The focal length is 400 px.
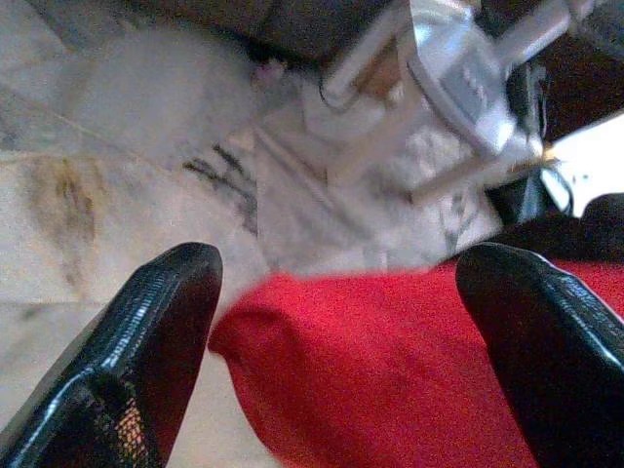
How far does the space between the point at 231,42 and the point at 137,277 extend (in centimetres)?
100.9

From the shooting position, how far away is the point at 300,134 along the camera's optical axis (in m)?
0.976

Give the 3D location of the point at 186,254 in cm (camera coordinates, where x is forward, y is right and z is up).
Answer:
(8.4, -2.8, -0.5)

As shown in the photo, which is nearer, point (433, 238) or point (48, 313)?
point (48, 313)

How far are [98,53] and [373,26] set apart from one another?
0.585 m

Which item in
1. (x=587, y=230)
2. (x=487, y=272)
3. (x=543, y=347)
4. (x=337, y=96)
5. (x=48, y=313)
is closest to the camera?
(x=543, y=347)

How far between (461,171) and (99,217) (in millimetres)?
794

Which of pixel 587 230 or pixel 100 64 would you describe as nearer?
pixel 587 230

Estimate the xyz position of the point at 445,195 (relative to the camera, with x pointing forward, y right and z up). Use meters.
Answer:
(1.036, 0.342, 0.096)

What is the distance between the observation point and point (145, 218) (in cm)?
72.8

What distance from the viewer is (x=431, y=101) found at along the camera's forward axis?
2.247ft

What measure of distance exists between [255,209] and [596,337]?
81.4 cm

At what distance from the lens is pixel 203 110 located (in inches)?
33.69

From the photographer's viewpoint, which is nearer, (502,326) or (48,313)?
(502,326)

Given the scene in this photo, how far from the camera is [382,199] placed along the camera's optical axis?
1053 millimetres

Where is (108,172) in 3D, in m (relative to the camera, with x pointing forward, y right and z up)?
(0.723, -0.387, 0.111)

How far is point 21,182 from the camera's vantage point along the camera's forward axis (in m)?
0.643

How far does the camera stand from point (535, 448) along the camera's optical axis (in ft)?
0.238

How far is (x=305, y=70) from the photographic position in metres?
1.031

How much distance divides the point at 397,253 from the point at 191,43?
0.709 metres

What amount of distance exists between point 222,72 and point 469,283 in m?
0.931

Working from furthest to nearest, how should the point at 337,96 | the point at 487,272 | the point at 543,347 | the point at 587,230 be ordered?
the point at 337,96
the point at 587,230
the point at 487,272
the point at 543,347

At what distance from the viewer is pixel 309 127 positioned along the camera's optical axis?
3.266 ft
